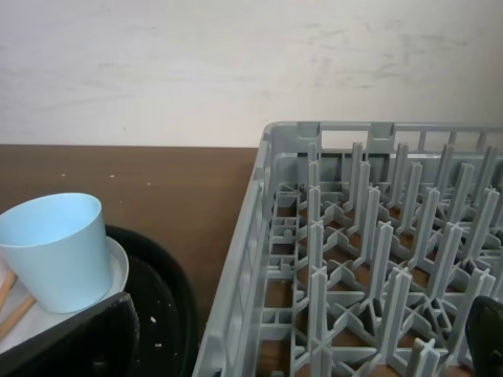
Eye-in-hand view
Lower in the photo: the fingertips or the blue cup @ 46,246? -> The fingertips are lower in the photo.
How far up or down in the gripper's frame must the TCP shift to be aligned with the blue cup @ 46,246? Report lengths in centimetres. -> Shift 7.0 centimetres down.
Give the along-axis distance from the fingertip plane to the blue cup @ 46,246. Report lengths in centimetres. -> Around 13.2 centimetres to go.
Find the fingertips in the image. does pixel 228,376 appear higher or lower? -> Pixel 228,376 is lower in the image.
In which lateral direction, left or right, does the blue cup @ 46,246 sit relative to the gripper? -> Pretty sure it's left.
